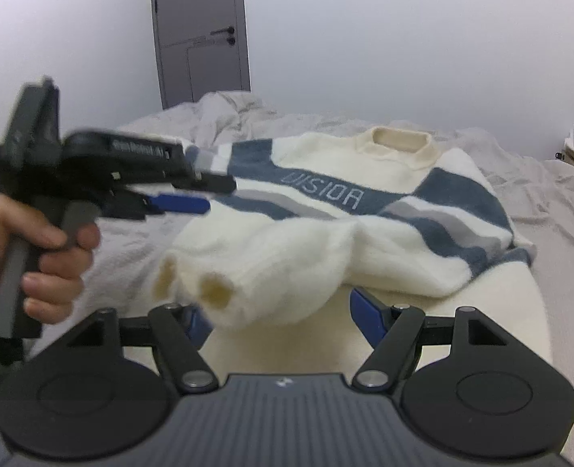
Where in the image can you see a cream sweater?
[313, 234]

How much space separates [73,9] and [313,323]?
225.9 cm

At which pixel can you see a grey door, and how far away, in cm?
(201, 36), 153.3 cm

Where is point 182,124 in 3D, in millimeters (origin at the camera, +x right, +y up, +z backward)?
(-344, 357, -899)

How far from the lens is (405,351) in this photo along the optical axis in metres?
0.067

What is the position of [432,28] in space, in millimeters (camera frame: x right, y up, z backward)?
(596, 825, -894)

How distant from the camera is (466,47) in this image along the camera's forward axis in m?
0.857

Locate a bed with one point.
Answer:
(563, 197)

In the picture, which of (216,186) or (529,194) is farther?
(529,194)

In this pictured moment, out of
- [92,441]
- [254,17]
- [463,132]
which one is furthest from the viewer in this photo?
[254,17]

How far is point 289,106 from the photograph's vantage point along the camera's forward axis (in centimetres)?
149.3

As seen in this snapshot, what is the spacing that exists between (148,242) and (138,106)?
197.5 centimetres

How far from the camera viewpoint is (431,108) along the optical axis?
108.8 centimetres

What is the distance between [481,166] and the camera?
0.535 m

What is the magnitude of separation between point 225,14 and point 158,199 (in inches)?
65.59

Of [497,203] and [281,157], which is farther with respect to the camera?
[281,157]

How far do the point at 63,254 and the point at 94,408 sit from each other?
17.7 centimetres

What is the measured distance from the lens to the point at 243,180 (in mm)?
490

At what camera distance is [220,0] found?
1.327 metres

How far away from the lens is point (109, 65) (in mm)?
1540
